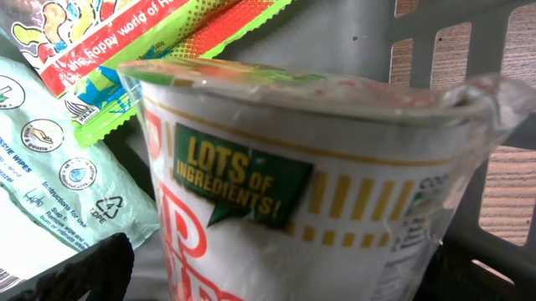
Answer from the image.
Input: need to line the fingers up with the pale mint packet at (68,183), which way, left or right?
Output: I'm going with left.
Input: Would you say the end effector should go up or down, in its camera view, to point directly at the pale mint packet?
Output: It's up.
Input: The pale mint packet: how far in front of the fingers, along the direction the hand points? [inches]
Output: The pale mint packet: 0.7 in.
